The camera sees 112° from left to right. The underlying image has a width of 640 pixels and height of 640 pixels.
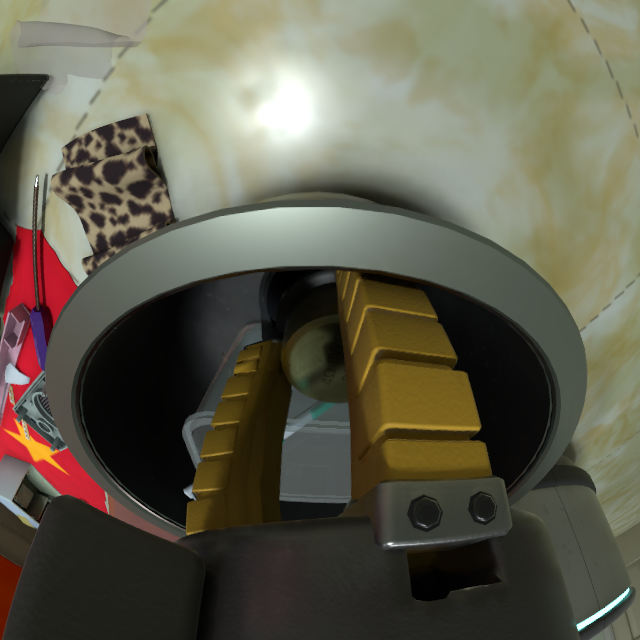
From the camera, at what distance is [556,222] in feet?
0.601

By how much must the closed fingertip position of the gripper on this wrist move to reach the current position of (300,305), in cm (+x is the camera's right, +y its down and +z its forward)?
(-1.6, -1.3, -1.1)

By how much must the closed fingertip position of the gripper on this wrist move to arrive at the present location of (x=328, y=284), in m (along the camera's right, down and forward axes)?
(-0.005, -0.022, -0.009)

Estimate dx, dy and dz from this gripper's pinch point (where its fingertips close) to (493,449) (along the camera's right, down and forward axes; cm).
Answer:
(9.0, 6.6, 1.6)

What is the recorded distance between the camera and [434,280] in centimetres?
6.7

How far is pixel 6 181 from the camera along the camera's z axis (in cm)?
15.6

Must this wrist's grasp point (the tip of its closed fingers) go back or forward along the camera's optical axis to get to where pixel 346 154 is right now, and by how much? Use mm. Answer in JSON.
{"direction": "forward", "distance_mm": 26}

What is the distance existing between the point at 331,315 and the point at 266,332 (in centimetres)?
6.9

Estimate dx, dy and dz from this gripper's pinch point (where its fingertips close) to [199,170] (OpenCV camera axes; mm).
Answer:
(-80, -96, 29)

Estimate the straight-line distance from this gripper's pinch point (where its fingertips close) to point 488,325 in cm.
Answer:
8.3

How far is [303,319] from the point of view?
119 millimetres

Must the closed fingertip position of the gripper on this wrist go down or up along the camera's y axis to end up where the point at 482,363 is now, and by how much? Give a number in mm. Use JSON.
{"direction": "down", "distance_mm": 19}

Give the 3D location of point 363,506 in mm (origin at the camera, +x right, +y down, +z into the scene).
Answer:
(6, 25, 39)

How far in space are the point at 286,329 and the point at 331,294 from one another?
0.023m

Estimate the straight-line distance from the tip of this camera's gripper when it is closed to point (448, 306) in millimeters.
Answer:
100

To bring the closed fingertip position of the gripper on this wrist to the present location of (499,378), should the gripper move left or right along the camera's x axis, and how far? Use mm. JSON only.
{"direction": "right", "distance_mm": 89}

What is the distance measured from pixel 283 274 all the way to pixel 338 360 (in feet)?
0.180

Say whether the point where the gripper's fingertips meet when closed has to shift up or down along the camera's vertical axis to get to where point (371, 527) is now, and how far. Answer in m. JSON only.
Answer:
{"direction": "down", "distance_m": 0.018}

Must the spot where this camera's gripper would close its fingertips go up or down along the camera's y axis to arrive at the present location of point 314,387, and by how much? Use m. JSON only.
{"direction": "down", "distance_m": 0.020}

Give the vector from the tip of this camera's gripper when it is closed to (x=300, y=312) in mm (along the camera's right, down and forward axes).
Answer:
(-16, -10, -16)
